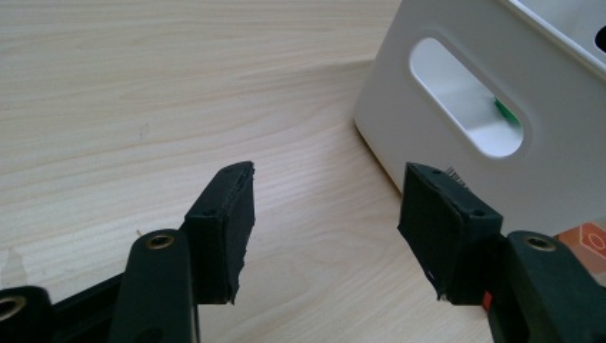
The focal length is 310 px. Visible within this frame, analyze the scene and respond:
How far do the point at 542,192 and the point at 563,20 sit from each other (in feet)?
0.88

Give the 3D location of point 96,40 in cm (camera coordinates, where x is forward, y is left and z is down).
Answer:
(27.0, 18.2, -11.5)

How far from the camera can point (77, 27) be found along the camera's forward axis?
0.899 ft

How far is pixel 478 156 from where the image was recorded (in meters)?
0.17

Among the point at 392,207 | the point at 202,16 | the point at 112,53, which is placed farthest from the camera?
the point at 202,16

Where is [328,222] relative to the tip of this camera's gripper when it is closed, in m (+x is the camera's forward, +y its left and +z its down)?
(0.109, -0.008, 0.029)

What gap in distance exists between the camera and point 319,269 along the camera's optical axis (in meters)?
0.20

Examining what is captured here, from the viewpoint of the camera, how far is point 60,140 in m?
0.21

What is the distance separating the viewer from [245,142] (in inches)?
9.64

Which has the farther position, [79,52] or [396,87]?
[79,52]

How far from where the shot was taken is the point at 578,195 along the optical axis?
0.465 feet

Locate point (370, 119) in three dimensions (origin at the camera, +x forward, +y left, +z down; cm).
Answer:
(24.9, -5.4, -4.2)

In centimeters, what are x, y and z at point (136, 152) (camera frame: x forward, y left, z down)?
(21.7, 11.7, -1.4)

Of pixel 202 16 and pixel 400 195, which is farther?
pixel 202 16

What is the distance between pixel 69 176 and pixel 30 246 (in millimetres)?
47

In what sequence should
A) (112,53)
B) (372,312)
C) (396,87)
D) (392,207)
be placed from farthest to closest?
(112,53) → (392,207) → (396,87) → (372,312)

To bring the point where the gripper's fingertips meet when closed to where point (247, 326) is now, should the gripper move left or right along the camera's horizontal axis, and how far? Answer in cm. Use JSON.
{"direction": "left", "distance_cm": 4.0}

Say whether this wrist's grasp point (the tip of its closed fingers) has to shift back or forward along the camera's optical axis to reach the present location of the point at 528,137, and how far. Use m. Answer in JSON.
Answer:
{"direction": "forward", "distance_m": 0.034}

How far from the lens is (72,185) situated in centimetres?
19.3

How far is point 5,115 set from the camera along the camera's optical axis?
21.0 centimetres

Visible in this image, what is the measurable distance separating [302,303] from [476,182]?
125 millimetres

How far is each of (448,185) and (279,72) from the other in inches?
10.18

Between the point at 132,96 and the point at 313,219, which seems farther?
the point at 132,96

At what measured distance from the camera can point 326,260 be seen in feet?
0.67

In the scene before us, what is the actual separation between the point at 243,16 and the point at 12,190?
26.8 centimetres

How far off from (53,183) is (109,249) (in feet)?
0.19

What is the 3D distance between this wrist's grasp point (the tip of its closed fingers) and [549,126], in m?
0.11
